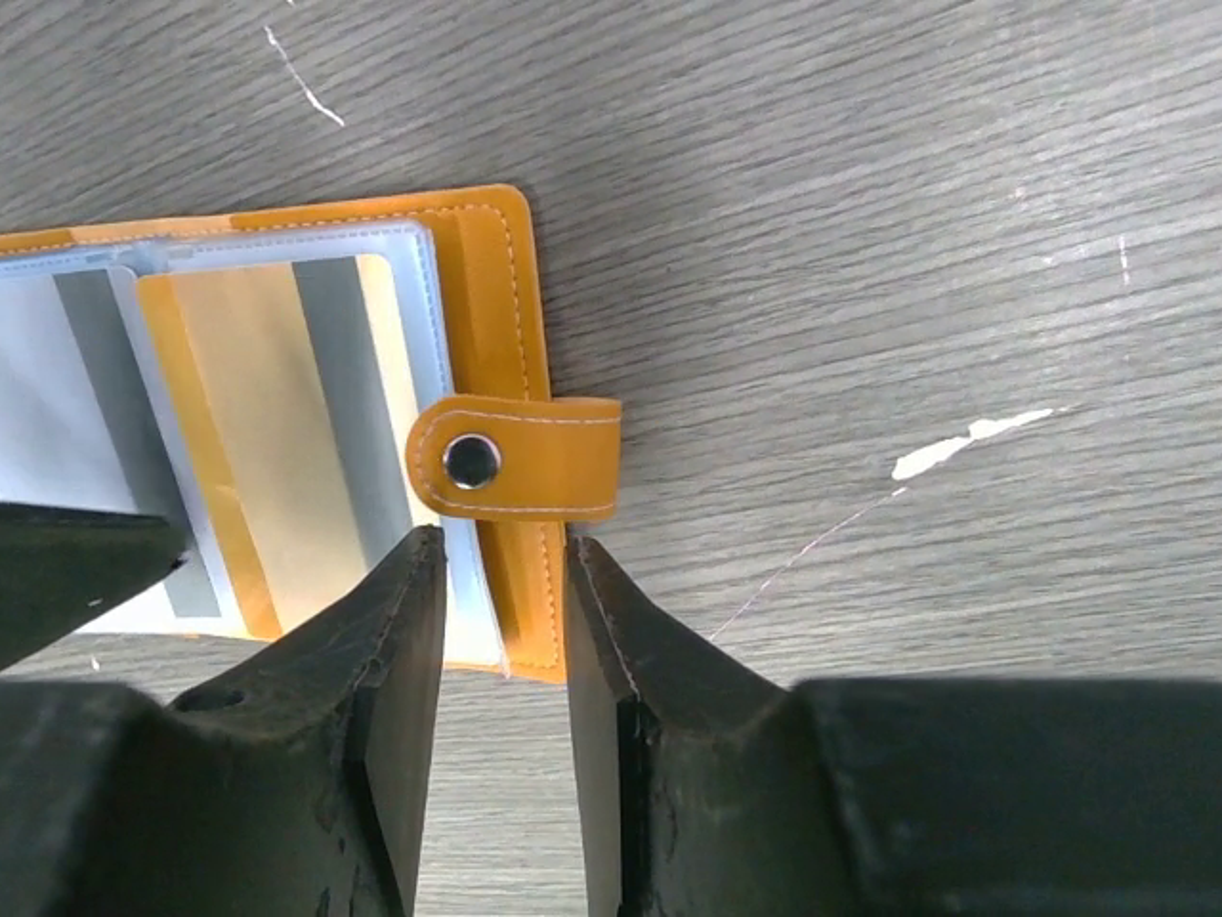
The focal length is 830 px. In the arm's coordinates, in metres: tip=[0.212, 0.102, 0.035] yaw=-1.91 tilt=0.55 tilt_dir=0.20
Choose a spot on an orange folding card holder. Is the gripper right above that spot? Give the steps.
Orange folding card holder: pixel (550, 434)
Going straight down, the gripper lands at: (541, 494)
Error right in the image ~ 0.008 m
Error up in the image ~ 0.024 m
Image right, in the arm's axes = (cos(yaw), sin(yaw)) = (cos(-1.91), sin(-1.91)) = (-0.333, -0.943)
Image up, in the arm's axes = (-sin(yaw), cos(yaw)) = (0.943, -0.333)
Move = error right * image right + error up * image up = 0.008 * (-0.333, -0.943) + 0.024 * (0.943, -0.333) = (0.020, -0.016) m
Goal = tip + move = (0.212, 0.102) + (0.020, -0.016) = (0.232, 0.086) m
Length of the move = sqrt(0.020**2 + (-0.016)**2) = 0.026 m
Lined up (within 0.02 m)? 0.026 >= 0.02, so no
